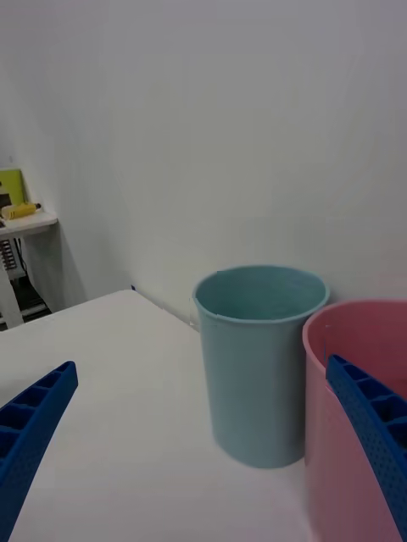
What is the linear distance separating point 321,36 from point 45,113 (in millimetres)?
1204

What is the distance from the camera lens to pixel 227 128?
0.519 metres

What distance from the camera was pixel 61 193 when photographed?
139.5 centimetres

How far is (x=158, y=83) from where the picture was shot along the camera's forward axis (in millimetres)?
632

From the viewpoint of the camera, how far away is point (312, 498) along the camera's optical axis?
1.136ft

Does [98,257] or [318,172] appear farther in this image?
[98,257]

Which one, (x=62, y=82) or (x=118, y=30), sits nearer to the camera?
(x=118, y=30)

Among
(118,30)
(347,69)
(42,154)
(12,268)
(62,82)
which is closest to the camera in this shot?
(347,69)

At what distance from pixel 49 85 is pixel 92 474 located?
1.210 metres

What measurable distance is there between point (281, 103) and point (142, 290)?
667 millimetres

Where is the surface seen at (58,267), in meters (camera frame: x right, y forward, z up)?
(-0.791, 1.865, 0.036)

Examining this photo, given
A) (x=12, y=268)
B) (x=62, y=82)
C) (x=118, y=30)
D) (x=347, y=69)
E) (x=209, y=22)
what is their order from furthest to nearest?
(x=12, y=268) > (x=62, y=82) > (x=118, y=30) > (x=209, y=22) > (x=347, y=69)

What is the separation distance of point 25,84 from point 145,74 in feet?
3.345

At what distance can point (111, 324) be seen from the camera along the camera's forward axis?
2.680 feet

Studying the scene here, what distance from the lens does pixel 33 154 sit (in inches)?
62.76

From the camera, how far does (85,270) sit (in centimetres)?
142.8

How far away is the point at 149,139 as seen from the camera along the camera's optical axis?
714 millimetres

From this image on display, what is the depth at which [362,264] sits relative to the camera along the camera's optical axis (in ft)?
1.310

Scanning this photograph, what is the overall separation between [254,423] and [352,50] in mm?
426

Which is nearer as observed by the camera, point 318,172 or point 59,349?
point 318,172

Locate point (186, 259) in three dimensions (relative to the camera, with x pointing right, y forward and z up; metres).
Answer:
(-0.030, 0.731, 0.031)

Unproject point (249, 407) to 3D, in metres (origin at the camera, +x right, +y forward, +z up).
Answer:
(0.058, 0.390, -0.158)

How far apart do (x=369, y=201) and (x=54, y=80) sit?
1.123 meters
